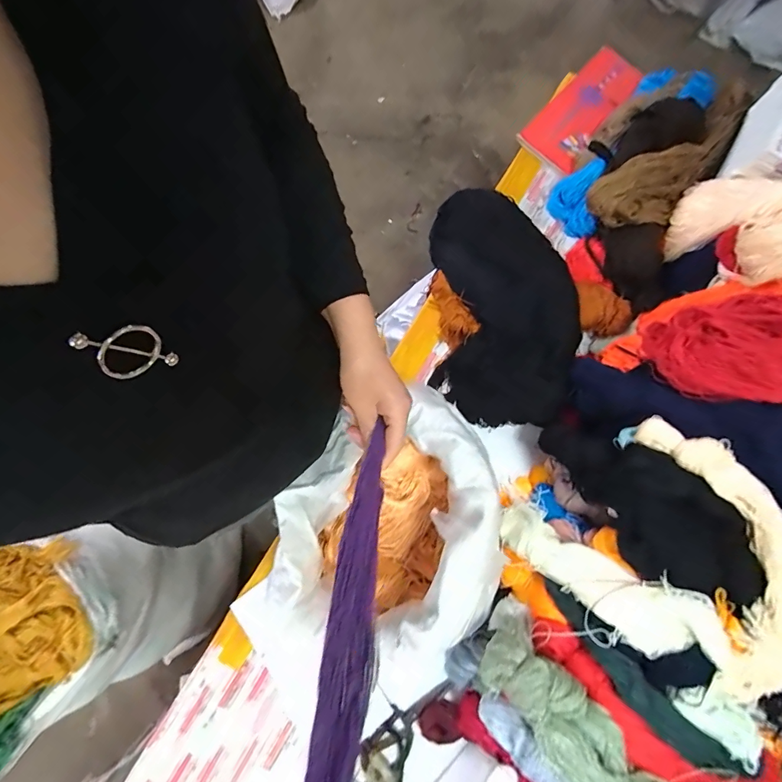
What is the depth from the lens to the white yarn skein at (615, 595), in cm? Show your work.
Edge pixels: (500, 535), (729, 654)
Physical span parallel to the image plane ≈ 36.9 cm
Span in pixels = √((729 − 500)² + (654 − 535)²) = 258 px
Focal length ≈ 420 px
Distance from the camera = focal length × physical span ÷ span in pixels = 420 × 36.9 ÷ 258 = 60.1 cm
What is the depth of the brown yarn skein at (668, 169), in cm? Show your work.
Edge pixels: (738, 83), (606, 226)
Physical span parallel to the image plane ≈ 37.0 cm
Span in pixels = √((738 − 606)² + (226 − 83)²) = 195 px
Distance from the camera = focal length × physical span ÷ span in pixels = 420 × 37.0 ÷ 195 = 79.7 cm
